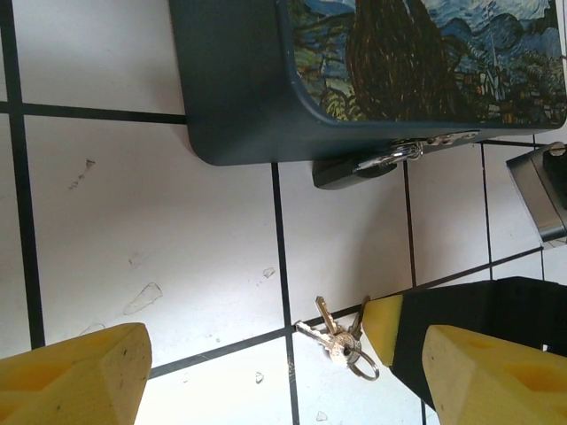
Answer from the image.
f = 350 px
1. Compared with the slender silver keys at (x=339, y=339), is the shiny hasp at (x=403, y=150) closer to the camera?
yes
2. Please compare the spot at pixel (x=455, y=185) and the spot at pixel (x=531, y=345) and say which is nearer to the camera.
The spot at pixel (x=531, y=345) is the nearer one.
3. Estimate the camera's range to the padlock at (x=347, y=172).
Approximately 16.1 centimetres.
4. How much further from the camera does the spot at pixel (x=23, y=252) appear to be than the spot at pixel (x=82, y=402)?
Approximately 4.9 centimetres.
